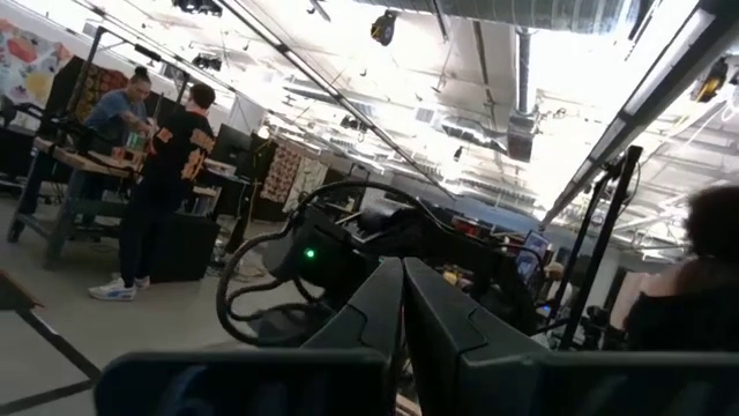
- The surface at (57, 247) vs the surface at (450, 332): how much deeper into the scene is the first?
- About 284 cm.
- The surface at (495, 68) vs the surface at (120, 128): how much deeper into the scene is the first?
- About 54 cm.
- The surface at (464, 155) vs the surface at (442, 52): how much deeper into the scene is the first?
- About 148 cm.
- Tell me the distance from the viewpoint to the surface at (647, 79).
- About 193 cm.
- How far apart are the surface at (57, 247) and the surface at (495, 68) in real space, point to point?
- About 421 cm.
